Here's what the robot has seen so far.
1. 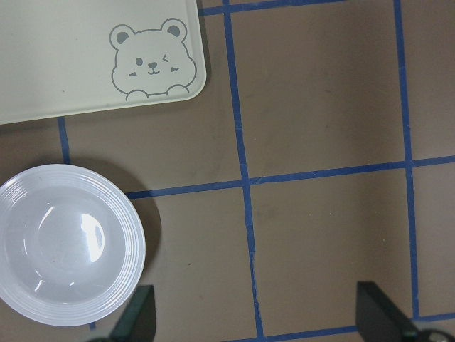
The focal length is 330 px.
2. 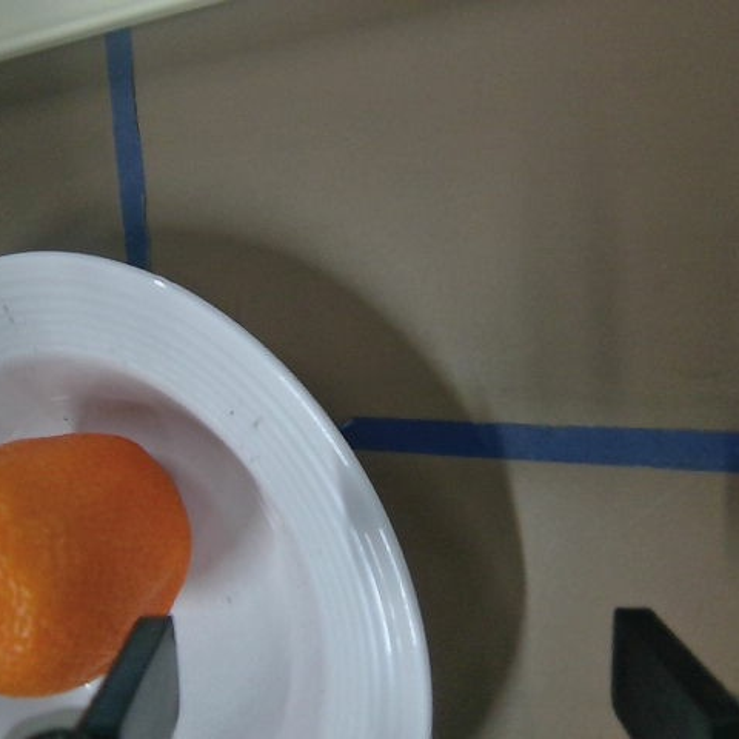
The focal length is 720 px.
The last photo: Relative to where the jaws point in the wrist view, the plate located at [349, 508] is 0.023m up.
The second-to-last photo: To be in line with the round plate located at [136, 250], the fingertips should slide 0.139m to the left.
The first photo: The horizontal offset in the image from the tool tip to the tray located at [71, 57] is 0.225m to the left.
